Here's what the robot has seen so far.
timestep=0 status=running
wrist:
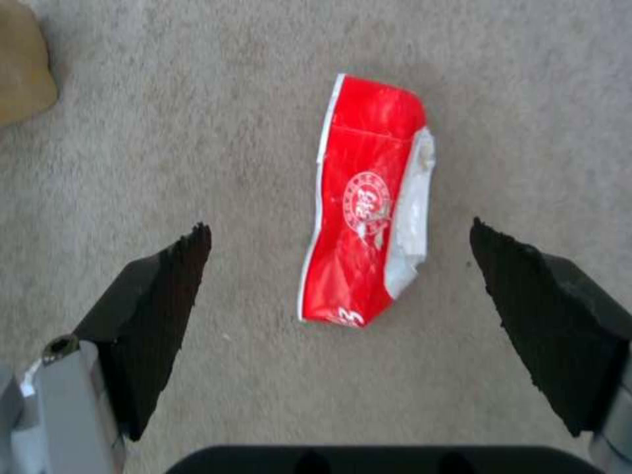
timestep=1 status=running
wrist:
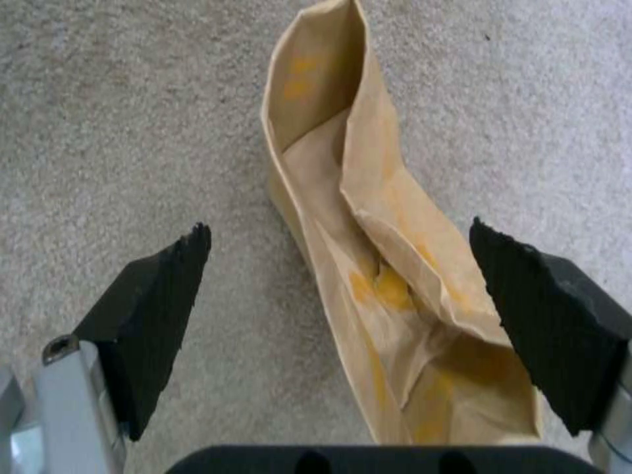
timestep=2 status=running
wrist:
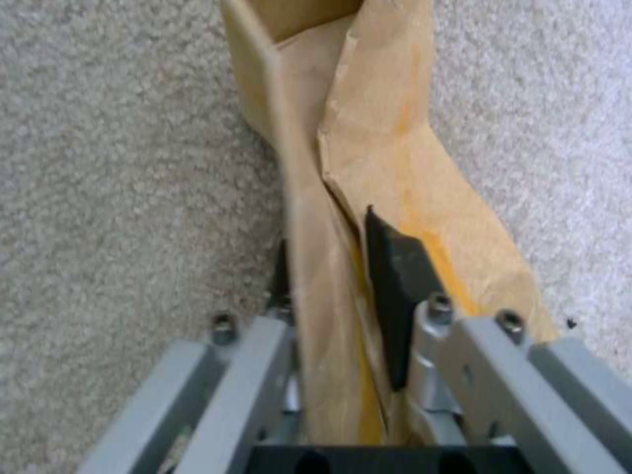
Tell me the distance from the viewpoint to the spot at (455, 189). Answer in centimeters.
15.3 cm
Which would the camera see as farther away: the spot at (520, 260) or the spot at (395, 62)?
the spot at (520, 260)
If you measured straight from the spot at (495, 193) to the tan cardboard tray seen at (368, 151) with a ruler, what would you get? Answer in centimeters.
8.3 cm
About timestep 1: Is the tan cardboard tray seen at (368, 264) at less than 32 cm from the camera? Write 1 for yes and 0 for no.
1
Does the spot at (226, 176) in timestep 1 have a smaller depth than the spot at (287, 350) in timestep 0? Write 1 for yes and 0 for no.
1
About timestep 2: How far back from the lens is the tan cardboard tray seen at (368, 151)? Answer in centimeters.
13.9 cm
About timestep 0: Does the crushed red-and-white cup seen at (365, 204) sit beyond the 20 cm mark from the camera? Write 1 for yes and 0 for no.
1
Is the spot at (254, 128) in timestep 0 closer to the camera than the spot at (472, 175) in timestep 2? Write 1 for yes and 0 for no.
0
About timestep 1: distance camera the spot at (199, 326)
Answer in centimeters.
16.3 cm
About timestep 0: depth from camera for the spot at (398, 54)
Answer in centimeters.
28.6 cm
